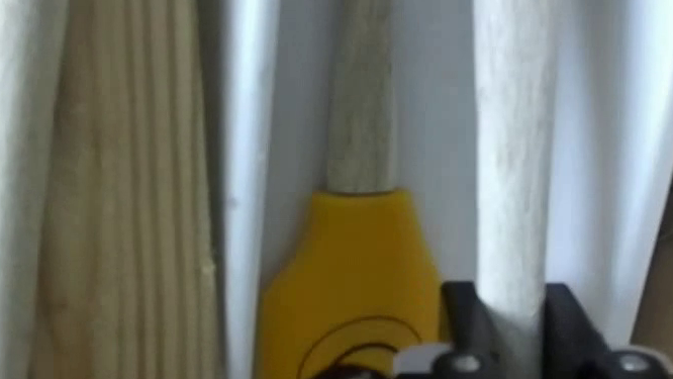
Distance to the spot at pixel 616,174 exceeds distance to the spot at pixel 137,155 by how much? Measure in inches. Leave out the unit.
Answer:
1.6
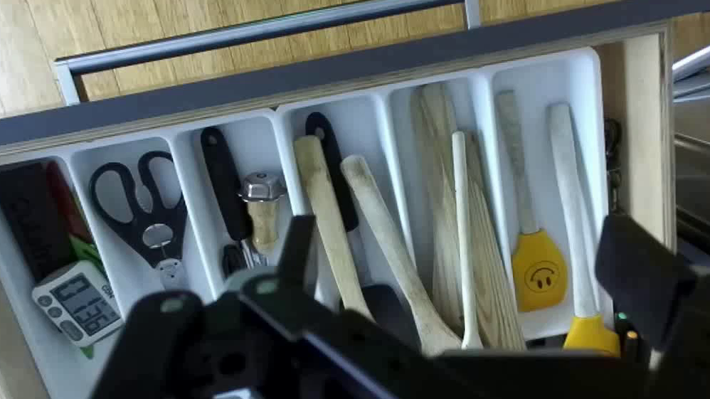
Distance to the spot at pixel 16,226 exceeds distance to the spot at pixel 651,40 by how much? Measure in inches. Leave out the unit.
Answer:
3.2
